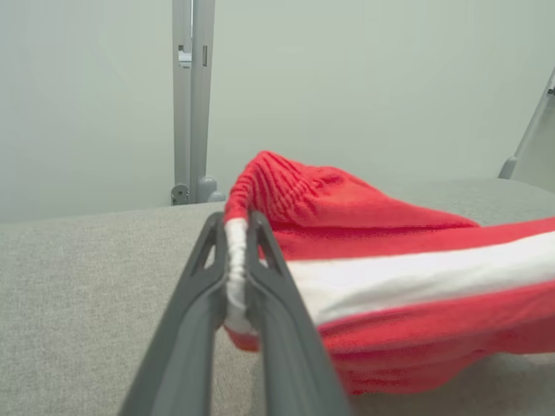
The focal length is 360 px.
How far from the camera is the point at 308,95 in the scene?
75.9cm

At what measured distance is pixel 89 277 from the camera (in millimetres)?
272

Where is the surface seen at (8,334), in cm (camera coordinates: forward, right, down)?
(21.5, -18.0, 8.6)

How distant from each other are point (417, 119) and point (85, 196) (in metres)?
0.790

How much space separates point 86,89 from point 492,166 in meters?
1.131

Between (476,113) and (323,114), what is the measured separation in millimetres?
477

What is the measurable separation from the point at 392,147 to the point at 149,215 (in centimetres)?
71.2

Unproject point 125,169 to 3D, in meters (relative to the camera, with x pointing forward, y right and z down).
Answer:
(0.648, -0.289, -0.076)

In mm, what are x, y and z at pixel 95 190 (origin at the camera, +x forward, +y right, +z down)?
(639, -346, -34)

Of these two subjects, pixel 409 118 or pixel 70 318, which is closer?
pixel 70 318

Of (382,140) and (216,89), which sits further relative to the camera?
(382,140)

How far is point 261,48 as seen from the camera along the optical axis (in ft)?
2.191

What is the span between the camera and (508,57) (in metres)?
0.969

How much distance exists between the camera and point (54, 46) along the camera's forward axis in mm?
501

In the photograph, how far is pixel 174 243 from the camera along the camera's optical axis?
0.328 metres

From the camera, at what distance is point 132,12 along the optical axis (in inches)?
20.97

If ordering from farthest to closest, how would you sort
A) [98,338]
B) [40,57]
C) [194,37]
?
1. [194,37]
2. [40,57]
3. [98,338]

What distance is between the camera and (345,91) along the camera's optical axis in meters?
0.793

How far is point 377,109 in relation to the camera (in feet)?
2.797

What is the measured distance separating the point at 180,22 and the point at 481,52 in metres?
0.745

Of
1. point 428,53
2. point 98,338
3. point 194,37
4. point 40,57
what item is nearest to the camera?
point 98,338

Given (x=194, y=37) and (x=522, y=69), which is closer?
(x=194, y=37)

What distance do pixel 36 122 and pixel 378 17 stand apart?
0.689 metres
